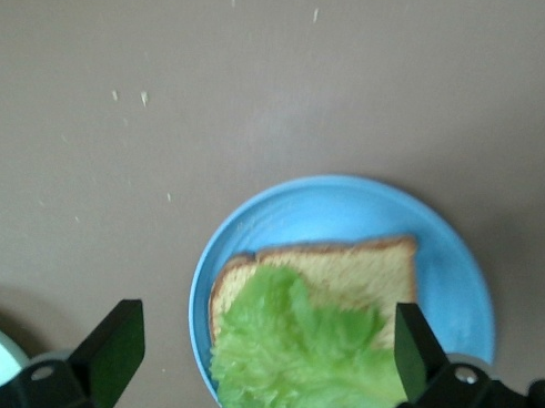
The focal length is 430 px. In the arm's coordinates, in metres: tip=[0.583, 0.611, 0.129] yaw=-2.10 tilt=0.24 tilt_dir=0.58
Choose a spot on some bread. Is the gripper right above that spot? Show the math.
Bread: at (350, 275)
Spot straight below the gripper: (320, 250)
Error right in the image ≈ 0.018 m
Error up in the image ≈ -0.015 m
Image right, in the arm's axes = (cos(yaw), sin(yaw)) = (cos(-2.10), sin(-2.10)) = (-0.505, -0.863)
Image up, in the arm's axes = (-sin(yaw), cos(yaw)) = (0.863, -0.505)
Move = error right * image right + error up * image up = 0.018 * (-0.505, -0.863) + (-0.015) * (0.863, -0.505) = (-0.022, -0.008) m
New position = tip + move = (0.583, 0.611) + (-0.022, -0.008) = (0.561, 0.603) m
Distance to move = sqrt((-0.022)^2 + (-0.008)^2) = 0.023 m
Lined up (within 0.02 m)? 0.023 >= 0.02, so no
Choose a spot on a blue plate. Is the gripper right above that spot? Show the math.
Blue plate: at (315, 208)
Spot straight below the gripper: (320, 250)
Error right in the image ≈ -0.005 m
Error up in the image ≈ 0.024 m
Image right, in the arm's axes = (cos(yaw), sin(yaw)) = (cos(-2.10), sin(-2.10)) = (-0.505, -0.863)
Image up, in the arm's axes = (-sin(yaw), cos(yaw)) = (0.863, -0.505)
Move = error right * image right + error up * image up = -0.005 * (-0.505, -0.863) + 0.024 * (0.863, -0.505) = (0.023, -0.008) m
New position = tip + move = (0.583, 0.611) + (0.023, -0.008) = (0.606, 0.603) m
Distance to move = sqrt(0.023^2 + (-0.008)^2) = 0.024 m
Lined up (within 0.02 m)? 0.024 >= 0.02, so no
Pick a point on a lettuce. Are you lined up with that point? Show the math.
Lettuce: at (293, 359)
Spot straight below the gripper: (320, 250)
Error right in the image ≈ -0.013 m
Error up in the image ≈ -0.062 m
Image right, in the arm's axes = (cos(yaw), sin(yaw)) = (cos(-2.10), sin(-2.10)) = (-0.505, -0.863)
Image up, in the arm's axes = (-sin(yaw), cos(yaw)) = (0.863, -0.505)
Move = error right * image right + error up * image up = -0.013 * (-0.505, -0.863) + (-0.062) * (0.863, -0.505) = (-0.047, 0.043) m
New position = tip + move = (0.583, 0.611) + (-0.047, 0.043) = (0.536, 0.654) m
Distance to move = sqrt((-0.047)^2 + 0.043^2) = 0.064 m
Lined up (within 0.02 m)? 0.064 >= 0.02, so no
